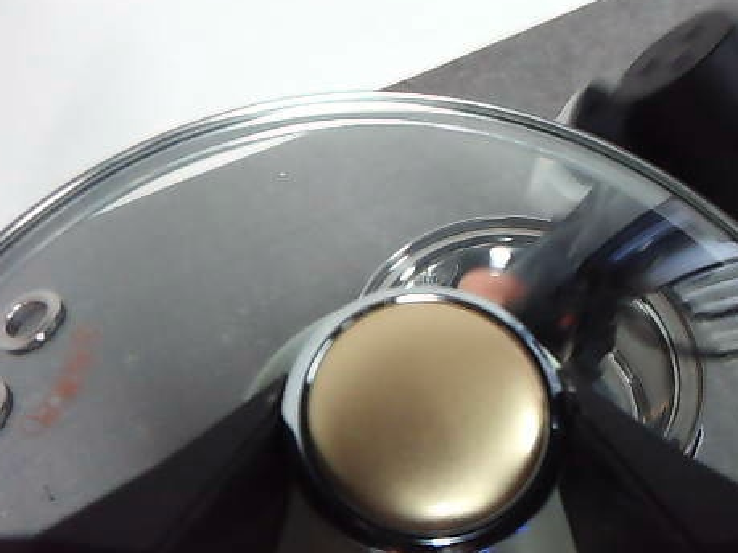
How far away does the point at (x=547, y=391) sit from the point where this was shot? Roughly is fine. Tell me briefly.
9 cm or so.

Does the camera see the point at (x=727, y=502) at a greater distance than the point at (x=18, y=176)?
nope

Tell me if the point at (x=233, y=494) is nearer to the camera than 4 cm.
nope

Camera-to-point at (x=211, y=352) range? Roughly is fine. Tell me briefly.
Somewhere near 48 cm.

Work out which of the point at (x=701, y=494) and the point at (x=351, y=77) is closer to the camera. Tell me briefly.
The closer one is the point at (x=701, y=494).

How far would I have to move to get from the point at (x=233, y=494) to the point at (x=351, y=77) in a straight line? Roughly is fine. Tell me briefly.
Roughly 84 cm.

